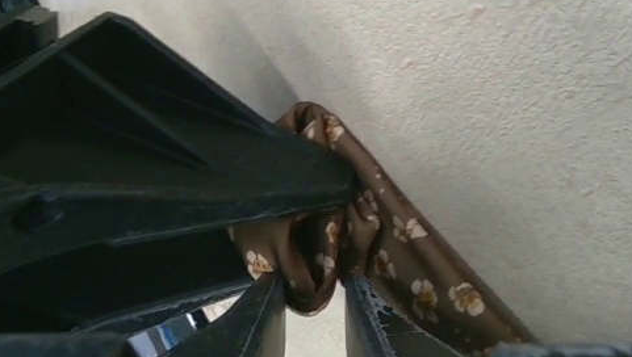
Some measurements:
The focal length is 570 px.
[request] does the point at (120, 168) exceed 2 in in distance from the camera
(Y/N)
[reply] Y.
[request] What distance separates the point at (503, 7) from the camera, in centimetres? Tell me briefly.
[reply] In camera coordinates, the point at (503, 7) has a depth of 10.6 cm.
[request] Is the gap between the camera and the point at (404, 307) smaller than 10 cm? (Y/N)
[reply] N.
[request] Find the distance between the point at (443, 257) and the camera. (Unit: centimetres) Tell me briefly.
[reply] The distance from the camera to the point at (443, 257) is 13.9 cm.
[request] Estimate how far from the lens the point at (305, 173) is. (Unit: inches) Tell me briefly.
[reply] From where the picture was taken, the point at (305, 173) is about 5.8 in away.
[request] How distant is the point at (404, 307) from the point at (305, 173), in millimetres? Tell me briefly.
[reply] Going straight from the point at (305, 173) to the point at (404, 307) covers 43 mm.
